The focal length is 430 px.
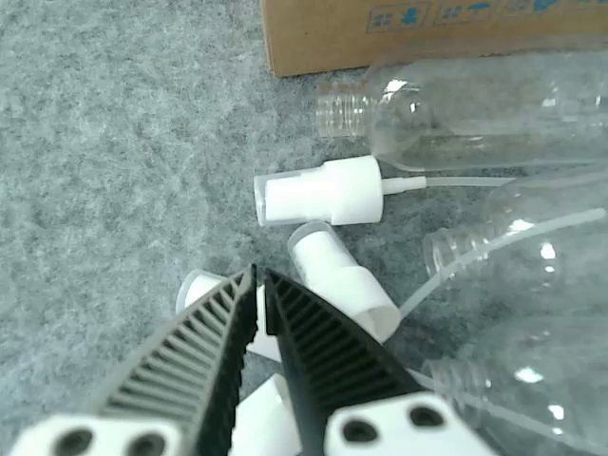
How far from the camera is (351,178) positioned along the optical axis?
0.13m

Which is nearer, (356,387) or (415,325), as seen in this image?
(356,387)

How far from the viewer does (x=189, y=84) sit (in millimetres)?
163

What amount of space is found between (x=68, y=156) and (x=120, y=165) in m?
0.02

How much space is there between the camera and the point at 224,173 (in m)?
0.15

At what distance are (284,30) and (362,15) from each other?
2.7 centimetres

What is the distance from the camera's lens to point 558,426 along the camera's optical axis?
127 mm

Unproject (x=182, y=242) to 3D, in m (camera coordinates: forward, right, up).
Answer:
(0.151, -0.042, -0.003)

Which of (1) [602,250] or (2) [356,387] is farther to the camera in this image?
(1) [602,250]

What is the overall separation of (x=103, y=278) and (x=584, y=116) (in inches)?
6.77

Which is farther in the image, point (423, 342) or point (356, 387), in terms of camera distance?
point (423, 342)

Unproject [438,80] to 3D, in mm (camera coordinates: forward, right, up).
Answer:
(148, 47, 53)

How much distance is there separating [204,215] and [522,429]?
4.80 inches

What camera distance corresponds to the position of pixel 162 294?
0.482ft

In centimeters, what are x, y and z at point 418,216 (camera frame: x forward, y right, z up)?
(14.6, 3.9, 0.6)

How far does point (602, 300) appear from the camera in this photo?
0.431 ft

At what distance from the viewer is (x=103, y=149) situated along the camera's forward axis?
16.0cm

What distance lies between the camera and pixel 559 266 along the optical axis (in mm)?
134

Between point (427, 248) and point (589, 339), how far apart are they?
0.178 ft

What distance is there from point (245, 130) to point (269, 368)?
8.4cm

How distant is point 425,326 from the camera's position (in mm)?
140
